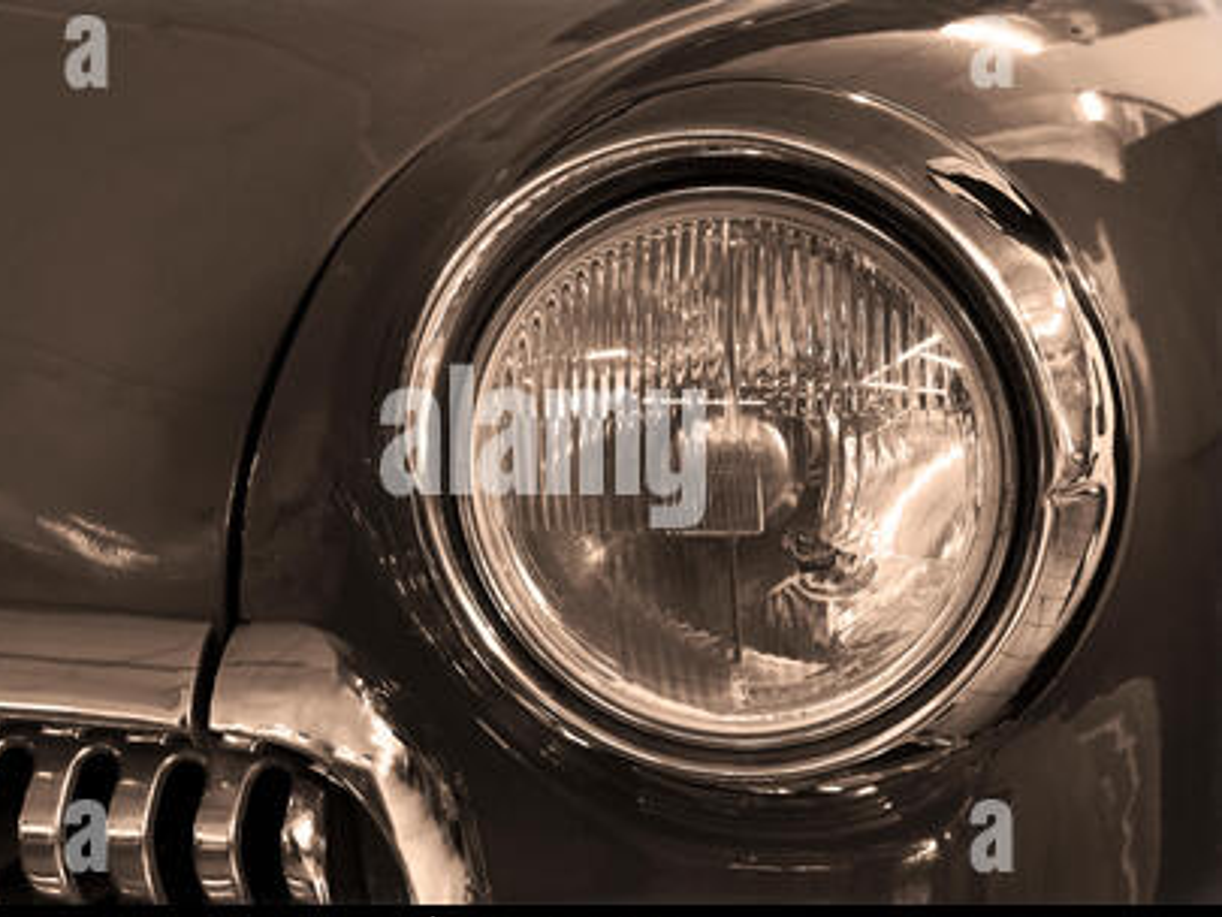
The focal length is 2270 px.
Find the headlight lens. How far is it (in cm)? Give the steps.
Pixel: (786, 469)
Opposite edges: (653, 203), (828, 728)
Span in pixels = sqrt((828 - 653)**2 + (728 - 203)**2) = 553 px
Real span ~ 17.6 cm
Distance = focal length * real span / span in pixels = 2270 * 17.6 / 553 = 72.2 cm
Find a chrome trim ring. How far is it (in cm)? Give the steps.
Pixel: (1015, 315)
Opposite edges: (435, 285), (1123, 484)
Span in pixels = sqrt((1123 - 435)**2 + (484 - 285)**2) = 716 px
Real span ~ 22.7 cm
Distance = focal length * real span / span in pixels = 2270 * 22.7 / 716 = 72.0 cm
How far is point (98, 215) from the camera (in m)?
0.78
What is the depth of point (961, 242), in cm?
71.8
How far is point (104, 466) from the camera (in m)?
0.77
